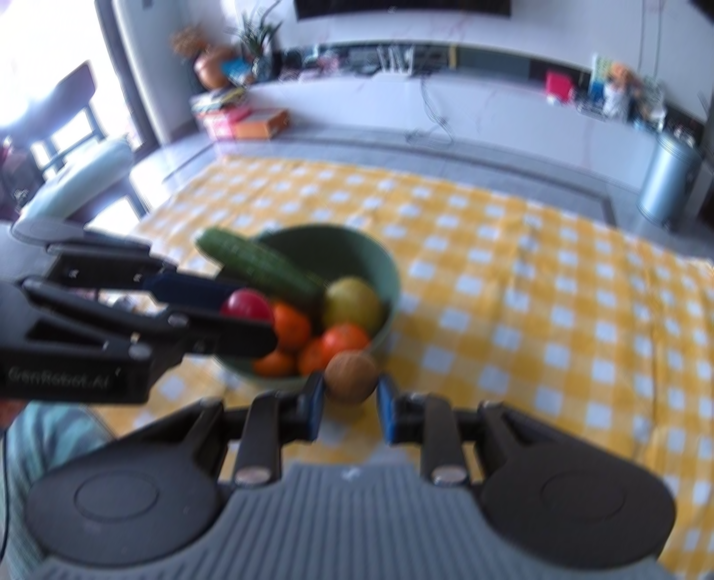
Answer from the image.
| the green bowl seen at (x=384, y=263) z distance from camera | 33.5 cm |
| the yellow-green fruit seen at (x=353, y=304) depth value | 31.4 cm |
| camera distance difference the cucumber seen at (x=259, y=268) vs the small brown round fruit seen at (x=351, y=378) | 17.0 cm |
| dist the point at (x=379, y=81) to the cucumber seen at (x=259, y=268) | 163.3 cm |
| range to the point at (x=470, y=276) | 40.1 cm |
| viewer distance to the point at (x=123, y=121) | 194.0 cm |
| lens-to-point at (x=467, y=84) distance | 131.4 cm |
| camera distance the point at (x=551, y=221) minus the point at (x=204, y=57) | -127.4 cm |
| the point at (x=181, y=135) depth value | 233.2 cm |
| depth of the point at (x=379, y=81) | 147.8 cm |
